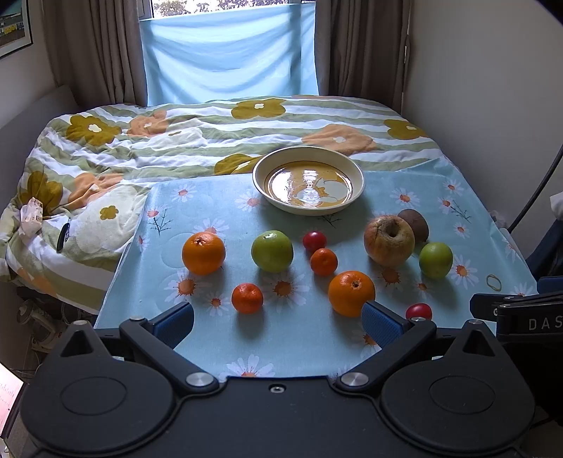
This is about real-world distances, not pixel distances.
Operator: Tell me how far it is between the point at <410, 73> and the point at <286, 129>. A rough figure will do.
Robot: 37 inches
Operator: How far does the camera sit from the point at <118, 156>? A rough figure will do.
Robot: 38 inches
Operator: When you look at this photo, can you tell me which of the two, the point at <264, 300> or the point at <136, 172>, is positioned farther away from the camera that took it?
Robot: the point at <136, 172>
Operator: Is the point at <222, 49> less than 32 inches from the camera? (yes/no)
Robot: no
Operator: From the camera, how far is the point at <286, 129>? A rough figure will do.
Robot: 40 inches
Operator: Can you tell how far the point at <410, 73> is from the camera? A rough figure will do.
Robot: 45 inches
Operator: Give the depth of the point at <305, 310> relative to the camera. A rough figure will do.
Robot: 12 inches
Operator: Based on this photo, what's the distance between the point at <305, 310> and the point at <136, 172>? A rough figure will do.
Robot: 35 inches
